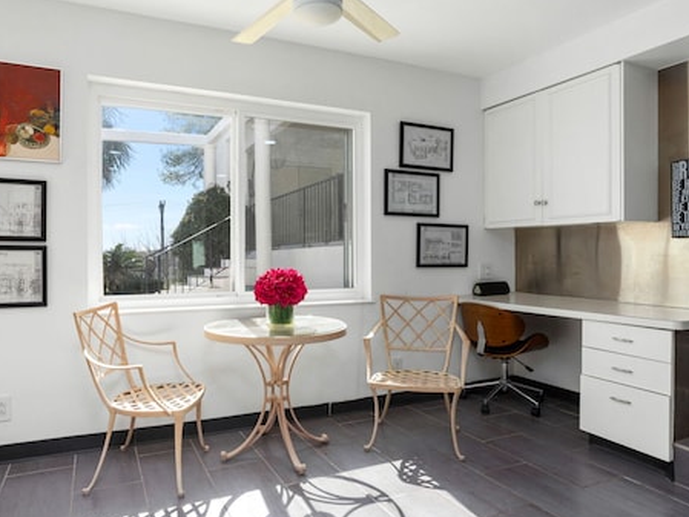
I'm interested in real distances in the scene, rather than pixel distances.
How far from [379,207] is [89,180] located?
6.42ft

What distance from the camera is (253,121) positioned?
346cm

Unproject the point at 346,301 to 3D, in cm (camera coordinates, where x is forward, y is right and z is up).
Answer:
(363, 0, -30)

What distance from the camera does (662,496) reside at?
2.46 m

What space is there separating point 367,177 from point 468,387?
1838mm

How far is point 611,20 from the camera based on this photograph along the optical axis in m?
3.18

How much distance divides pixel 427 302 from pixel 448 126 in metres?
1.43

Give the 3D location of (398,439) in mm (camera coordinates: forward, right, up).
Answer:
(3135, 322, -1104)

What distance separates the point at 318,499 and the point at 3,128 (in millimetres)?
2506

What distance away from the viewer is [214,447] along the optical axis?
9.63ft

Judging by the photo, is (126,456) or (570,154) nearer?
(126,456)

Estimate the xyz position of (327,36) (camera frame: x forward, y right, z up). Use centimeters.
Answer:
(329, -12, 146)

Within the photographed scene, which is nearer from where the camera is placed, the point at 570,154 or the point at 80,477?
the point at 80,477

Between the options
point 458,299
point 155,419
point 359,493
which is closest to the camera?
point 359,493

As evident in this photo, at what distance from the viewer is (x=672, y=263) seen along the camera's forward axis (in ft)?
11.0

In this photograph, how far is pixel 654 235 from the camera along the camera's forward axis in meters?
3.47

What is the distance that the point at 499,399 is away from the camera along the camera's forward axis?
13.1 ft

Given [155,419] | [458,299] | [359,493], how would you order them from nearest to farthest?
[359,493], [155,419], [458,299]

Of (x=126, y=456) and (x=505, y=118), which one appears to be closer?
(x=126, y=456)

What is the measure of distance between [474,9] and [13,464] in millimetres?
3616

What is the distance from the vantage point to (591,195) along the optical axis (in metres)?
3.40

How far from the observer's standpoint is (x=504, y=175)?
407 cm

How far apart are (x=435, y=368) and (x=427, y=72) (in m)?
2.29
